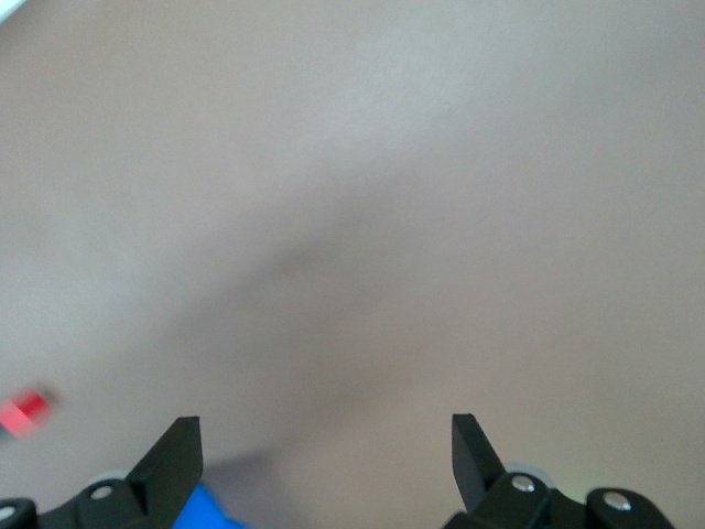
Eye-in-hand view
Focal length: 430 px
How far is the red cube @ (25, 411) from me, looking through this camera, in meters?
Depth: 0.606 m.
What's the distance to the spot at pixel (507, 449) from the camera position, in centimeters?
Looks like 62.1 cm.
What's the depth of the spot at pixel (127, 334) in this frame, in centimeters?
It's about 57.3 cm away.
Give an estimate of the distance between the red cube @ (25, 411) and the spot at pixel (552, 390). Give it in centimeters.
Around 75.0 cm.
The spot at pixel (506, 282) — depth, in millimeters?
The spot at pixel (506, 282) sits about 551 mm away.
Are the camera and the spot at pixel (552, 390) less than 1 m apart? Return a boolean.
True
